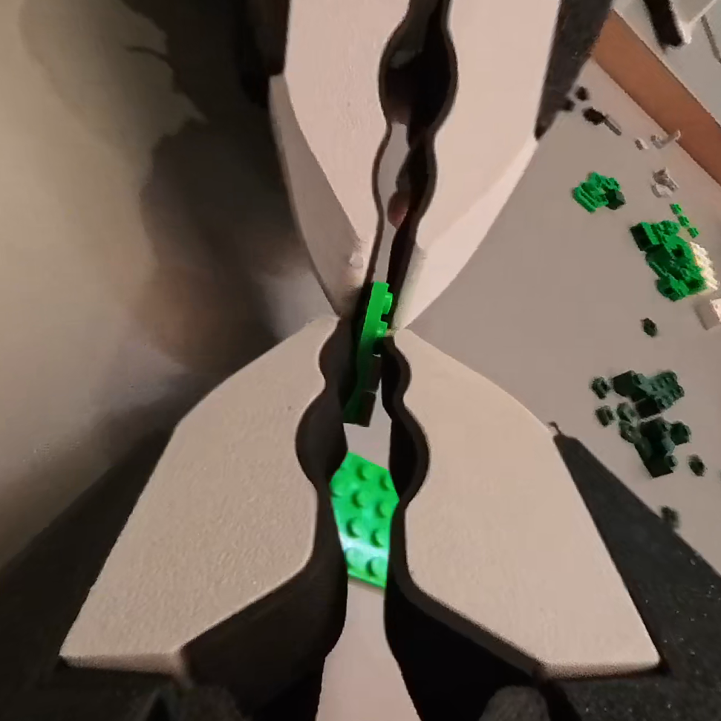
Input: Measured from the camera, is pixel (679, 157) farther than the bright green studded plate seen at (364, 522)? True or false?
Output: True.
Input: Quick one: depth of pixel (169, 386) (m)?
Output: About 0.146 meters.
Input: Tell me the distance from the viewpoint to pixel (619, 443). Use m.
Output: About 0.261 meters.
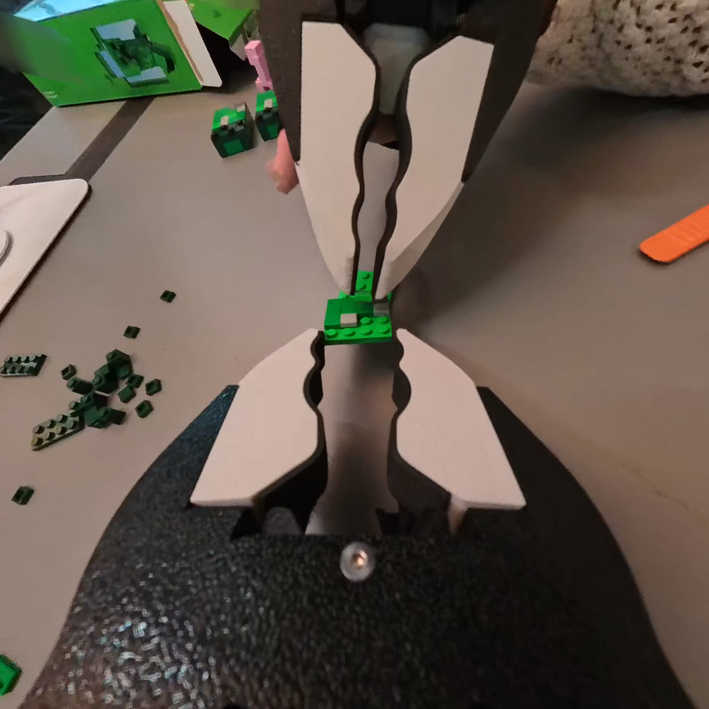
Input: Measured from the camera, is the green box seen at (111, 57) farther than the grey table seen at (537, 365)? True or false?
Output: True.
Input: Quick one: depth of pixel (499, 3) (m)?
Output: About 0.096 meters.
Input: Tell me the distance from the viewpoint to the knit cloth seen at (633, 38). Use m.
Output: About 0.157 meters.
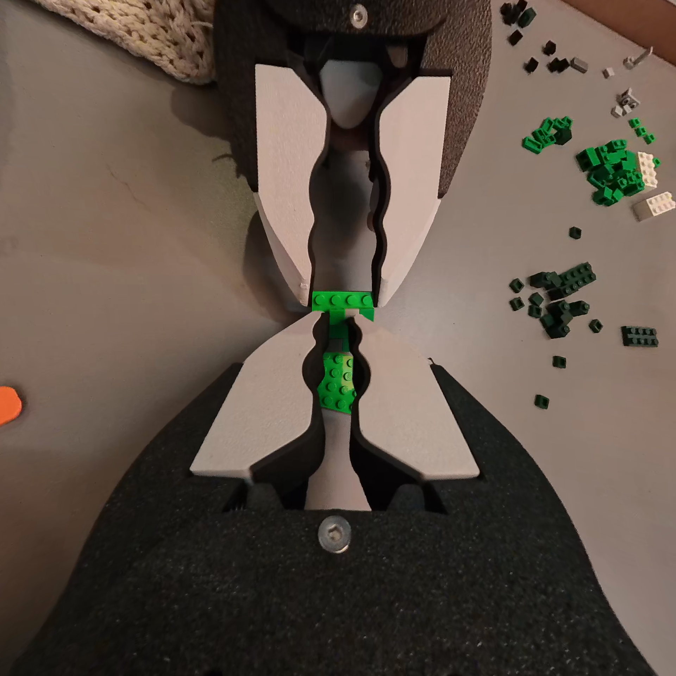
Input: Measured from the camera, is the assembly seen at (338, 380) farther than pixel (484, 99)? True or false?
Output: False.
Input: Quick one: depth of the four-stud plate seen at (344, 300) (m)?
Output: About 0.145 meters.
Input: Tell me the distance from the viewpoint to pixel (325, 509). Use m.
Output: About 0.156 meters.
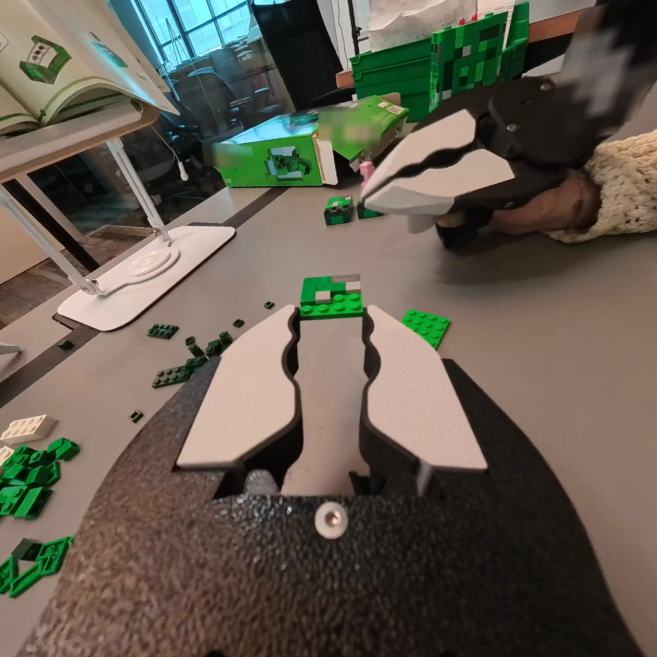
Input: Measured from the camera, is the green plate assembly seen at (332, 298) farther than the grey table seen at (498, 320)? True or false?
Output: False.
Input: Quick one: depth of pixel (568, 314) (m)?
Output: About 0.190 meters.
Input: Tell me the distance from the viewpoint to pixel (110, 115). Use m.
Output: About 0.307 meters.
